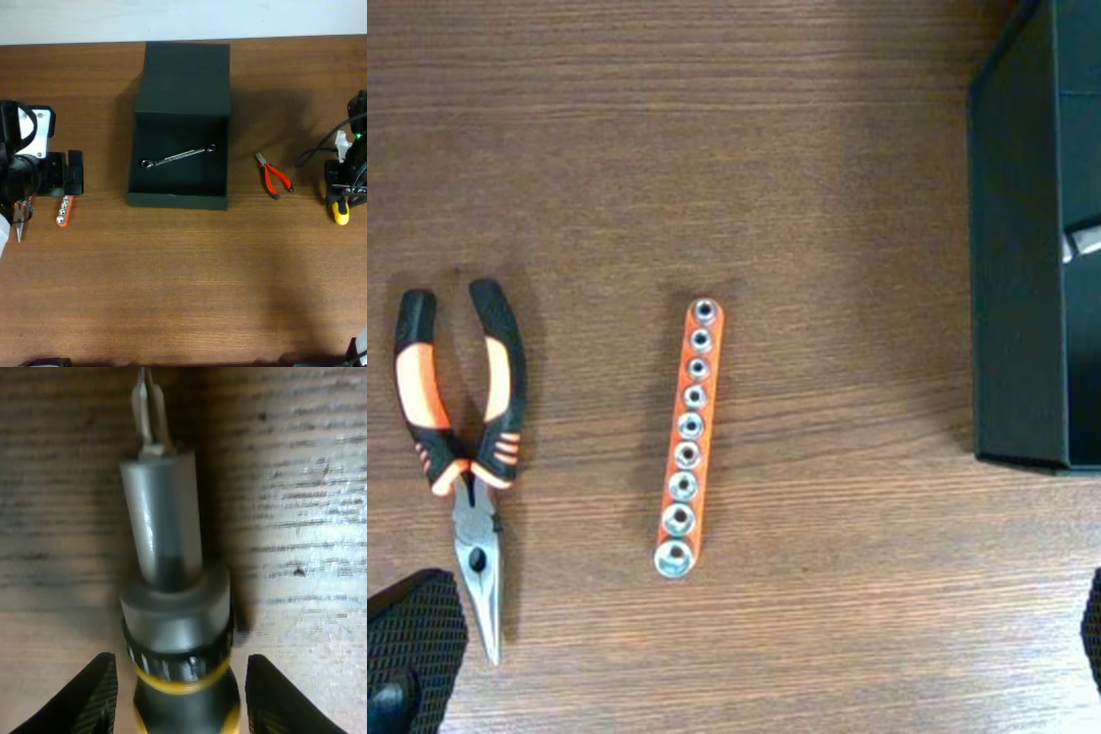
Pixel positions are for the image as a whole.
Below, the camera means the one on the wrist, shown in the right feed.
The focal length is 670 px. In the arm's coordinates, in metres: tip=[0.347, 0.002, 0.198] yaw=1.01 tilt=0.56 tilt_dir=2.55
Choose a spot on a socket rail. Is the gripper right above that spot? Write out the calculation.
Socket rail: pixel (684, 441)
Spot straight below the gripper: (764, 490)
Error right in the picture ≈ -0.034 m
Error up in the picture ≈ 0.021 m
Picture right, in the arm's axes = (cos(yaw), sin(yaw)) = (cos(1.01), sin(1.01)) = (0.532, 0.847)
Picture up, in the arm's axes = (-sin(yaw), cos(yaw)) = (-0.847, 0.532)
Move = error right × picture right + error up × picture up = -0.034 × (0.532, 0.847) + 0.021 × (-0.847, 0.532) = (-0.036, -0.018) m
Target = tip + move = (0.347, 0.002) + (-0.036, -0.018) = (0.311, -0.016) m
Length of the move = √((-0.036)² + (-0.018)²) = 0.040 m
Lined up (within 0.02 m)? 0.040 ≥ 0.02, so no
